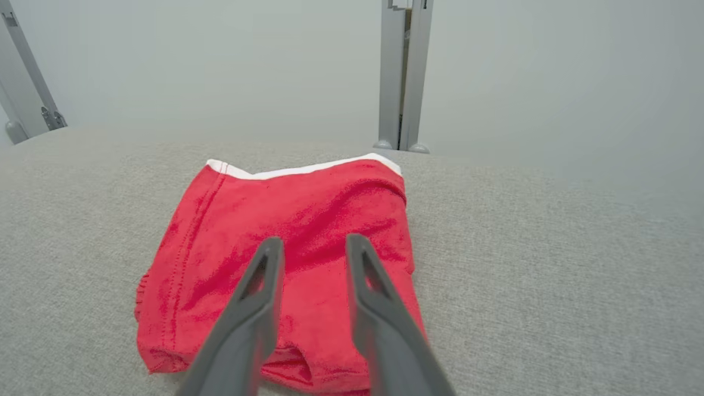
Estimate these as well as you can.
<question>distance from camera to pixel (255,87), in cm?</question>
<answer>~78.2 centimetres.</answer>
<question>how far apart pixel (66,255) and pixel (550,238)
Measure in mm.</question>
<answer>~377 millimetres.</answer>
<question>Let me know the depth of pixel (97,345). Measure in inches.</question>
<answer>~8.2 inches.</answer>
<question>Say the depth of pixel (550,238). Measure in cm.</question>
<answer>~29.2 centimetres.</answer>
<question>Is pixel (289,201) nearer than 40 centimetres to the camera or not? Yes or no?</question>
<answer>Yes.</answer>
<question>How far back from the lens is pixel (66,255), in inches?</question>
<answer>~10.7 inches.</answer>
